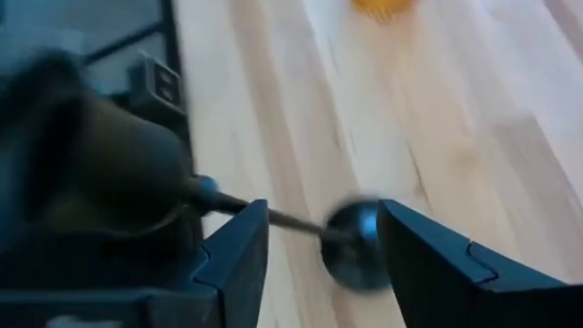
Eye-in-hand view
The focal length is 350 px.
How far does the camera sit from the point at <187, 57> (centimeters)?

36.5 cm

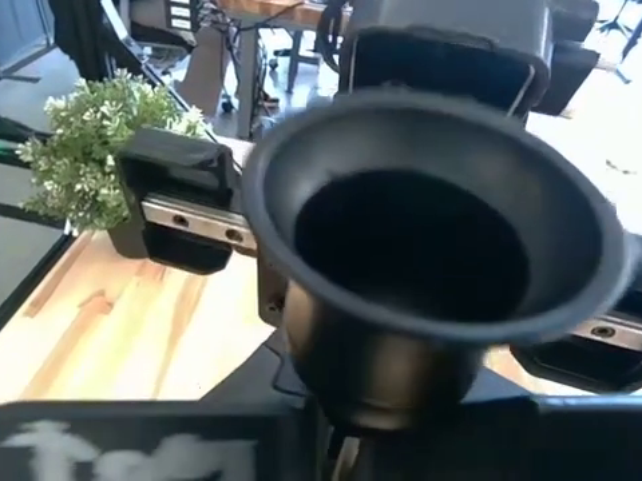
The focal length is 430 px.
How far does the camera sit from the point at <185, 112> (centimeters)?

46.2 cm

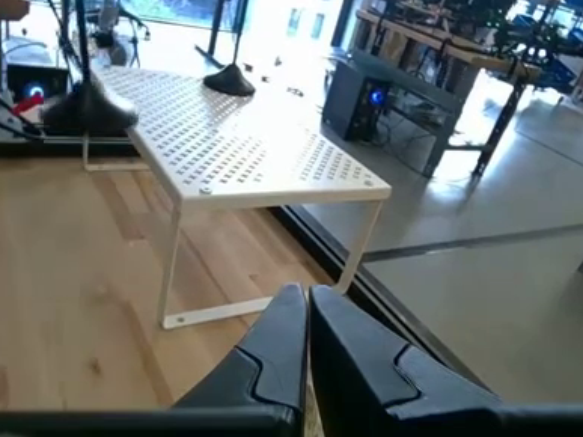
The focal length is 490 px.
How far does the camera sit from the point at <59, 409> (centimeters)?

33.4 cm

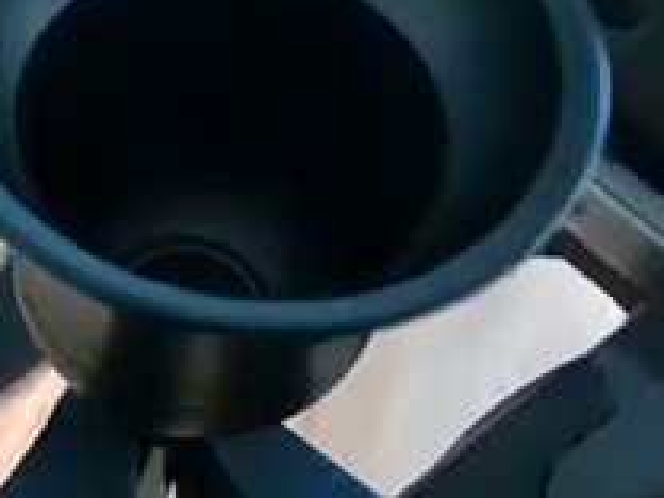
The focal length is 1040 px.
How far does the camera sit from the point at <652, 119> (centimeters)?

14.0 cm

